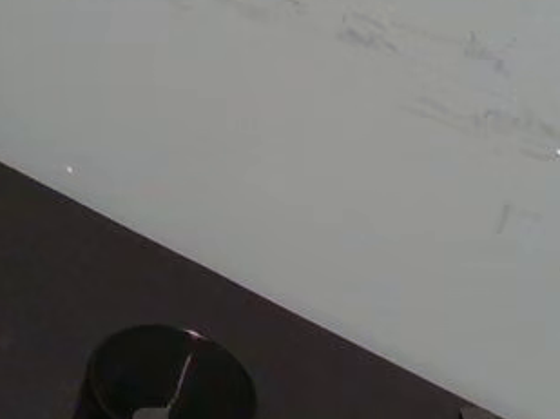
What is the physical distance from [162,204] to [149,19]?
11.9cm

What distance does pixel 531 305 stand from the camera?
425 mm

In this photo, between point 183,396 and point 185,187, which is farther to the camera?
point 185,187

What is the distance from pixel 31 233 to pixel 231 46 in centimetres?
16.4

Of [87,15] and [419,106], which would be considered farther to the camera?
[87,15]

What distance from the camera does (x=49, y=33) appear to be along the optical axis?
45.9cm

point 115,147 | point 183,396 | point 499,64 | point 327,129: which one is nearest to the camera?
point 183,396

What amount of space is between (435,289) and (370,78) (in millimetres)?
135

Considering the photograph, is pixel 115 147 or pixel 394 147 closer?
pixel 394 147

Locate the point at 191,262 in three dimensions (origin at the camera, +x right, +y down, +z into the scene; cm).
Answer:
(-5.8, 3.4, 46.5)

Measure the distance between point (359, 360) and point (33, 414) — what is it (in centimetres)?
20.1

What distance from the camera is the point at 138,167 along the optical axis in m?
0.471

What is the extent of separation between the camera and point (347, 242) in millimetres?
446

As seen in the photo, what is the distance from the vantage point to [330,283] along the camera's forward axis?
0.458 m

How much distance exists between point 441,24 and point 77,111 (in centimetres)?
23.9

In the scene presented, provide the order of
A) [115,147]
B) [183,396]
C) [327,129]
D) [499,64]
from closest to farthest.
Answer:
1. [183,396]
2. [499,64]
3. [327,129]
4. [115,147]

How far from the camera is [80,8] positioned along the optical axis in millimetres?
448

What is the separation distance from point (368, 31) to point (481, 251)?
14.4cm

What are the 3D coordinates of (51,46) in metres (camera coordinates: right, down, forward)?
(-0.147, -0.105, 0.462)

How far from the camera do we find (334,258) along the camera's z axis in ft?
1.481

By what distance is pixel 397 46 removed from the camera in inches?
15.72

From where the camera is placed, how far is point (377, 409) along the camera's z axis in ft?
1.311

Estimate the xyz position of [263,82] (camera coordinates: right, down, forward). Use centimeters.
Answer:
(-1.0, -7.6, 42.8)
